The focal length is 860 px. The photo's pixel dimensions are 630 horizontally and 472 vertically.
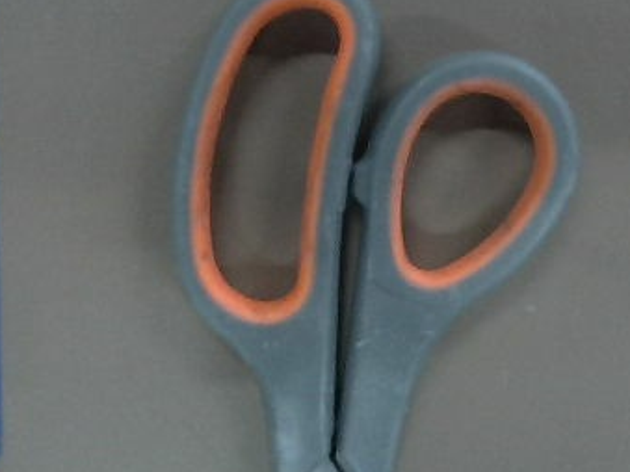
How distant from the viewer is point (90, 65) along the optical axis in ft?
0.569

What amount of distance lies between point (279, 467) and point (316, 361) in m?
0.024

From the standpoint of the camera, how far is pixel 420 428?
0.605 ft

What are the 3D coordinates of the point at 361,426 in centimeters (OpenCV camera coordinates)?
(1.0, 3.9, 17.7)

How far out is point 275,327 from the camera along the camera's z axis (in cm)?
17.4

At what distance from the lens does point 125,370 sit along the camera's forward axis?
0.181m

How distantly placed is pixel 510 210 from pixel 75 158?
89 millimetres

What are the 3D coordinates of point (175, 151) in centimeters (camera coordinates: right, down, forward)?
(-2.8, -1.7, 17.6)

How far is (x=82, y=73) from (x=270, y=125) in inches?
1.51

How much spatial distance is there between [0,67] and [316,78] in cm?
6.2

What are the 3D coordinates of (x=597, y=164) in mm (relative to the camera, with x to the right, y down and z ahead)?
(59, -15, 177)

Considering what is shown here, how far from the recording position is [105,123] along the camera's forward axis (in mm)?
175

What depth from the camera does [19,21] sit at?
0.172 m

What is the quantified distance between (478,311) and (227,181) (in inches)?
2.32

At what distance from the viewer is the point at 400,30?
0.174 metres

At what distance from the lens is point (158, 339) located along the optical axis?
18.0 cm

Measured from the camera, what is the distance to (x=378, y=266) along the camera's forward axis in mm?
172
